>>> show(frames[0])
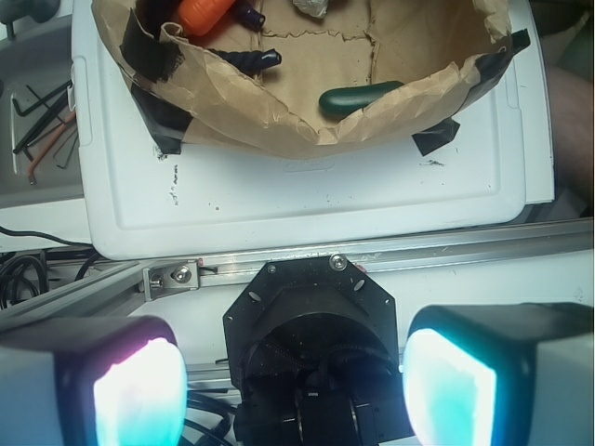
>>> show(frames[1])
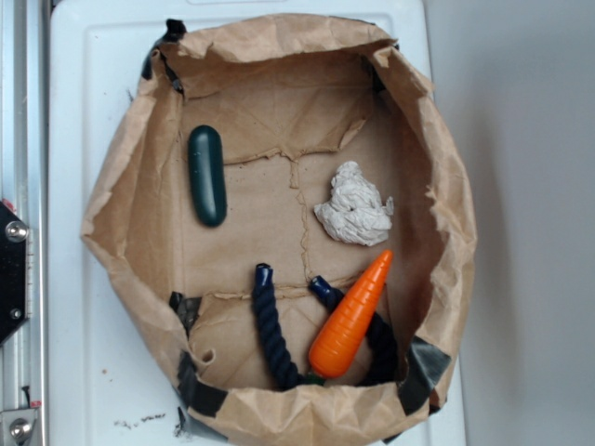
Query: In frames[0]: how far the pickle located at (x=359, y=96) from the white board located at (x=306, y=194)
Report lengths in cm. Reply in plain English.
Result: The Euclidean distance from the pickle located at (x=359, y=96) to the white board located at (x=306, y=194) measures 9.7 centimeters.
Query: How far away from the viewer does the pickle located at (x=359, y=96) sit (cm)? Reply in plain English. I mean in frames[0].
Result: The range from the camera to the pickle located at (x=359, y=96) is 26.5 centimeters.
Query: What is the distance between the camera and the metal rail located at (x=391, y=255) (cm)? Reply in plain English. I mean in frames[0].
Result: Along the camera's viewing axis, the metal rail located at (x=391, y=255) is 28.4 centimeters out.
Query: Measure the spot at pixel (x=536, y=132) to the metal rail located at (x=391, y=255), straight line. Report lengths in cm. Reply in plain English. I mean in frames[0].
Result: A string stretched from the spot at pixel (x=536, y=132) to the metal rail located at (x=391, y=255) would measure 19.8 centimeters.
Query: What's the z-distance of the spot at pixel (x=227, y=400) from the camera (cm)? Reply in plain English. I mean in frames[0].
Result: As far as I can tell, the spot at pixel (x=227, y=400) is 27.9 centimeters from the camera.
